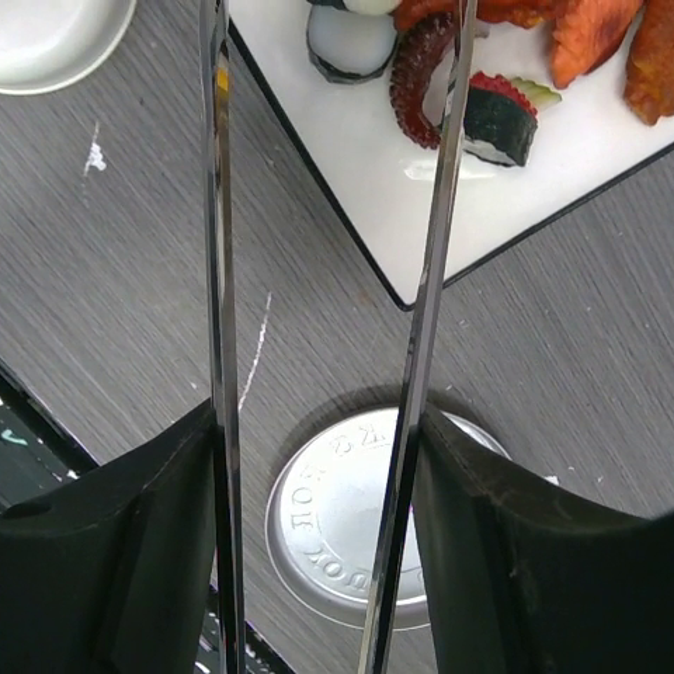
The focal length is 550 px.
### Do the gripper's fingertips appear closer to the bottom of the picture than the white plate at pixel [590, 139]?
yes

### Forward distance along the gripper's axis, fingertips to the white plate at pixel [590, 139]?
0.133 m

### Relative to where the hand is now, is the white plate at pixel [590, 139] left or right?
right

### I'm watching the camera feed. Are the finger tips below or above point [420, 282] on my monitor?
below

